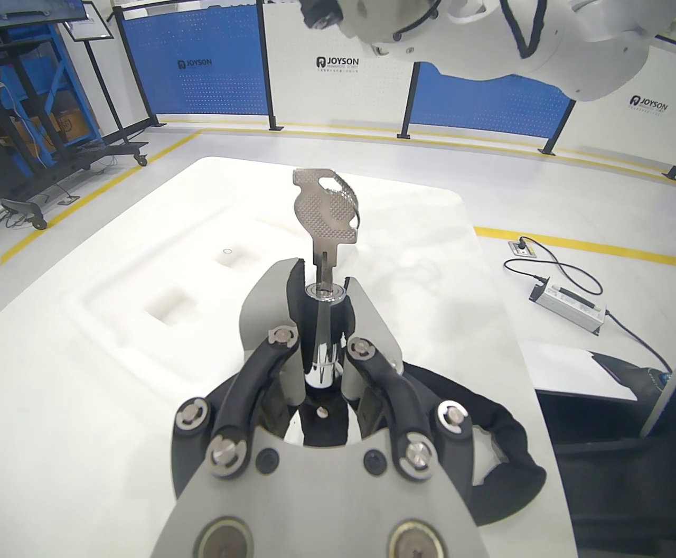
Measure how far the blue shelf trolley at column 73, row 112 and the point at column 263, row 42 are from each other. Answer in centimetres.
191 cm

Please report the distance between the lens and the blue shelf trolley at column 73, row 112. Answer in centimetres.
211 cm

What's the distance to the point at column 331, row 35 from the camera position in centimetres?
221 cm

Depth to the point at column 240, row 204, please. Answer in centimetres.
38 cm

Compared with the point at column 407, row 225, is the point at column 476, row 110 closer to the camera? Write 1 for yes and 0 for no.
0

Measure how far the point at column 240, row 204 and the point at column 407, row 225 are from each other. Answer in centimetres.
28 cm

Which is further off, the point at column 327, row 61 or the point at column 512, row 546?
the point at column 327, row 61

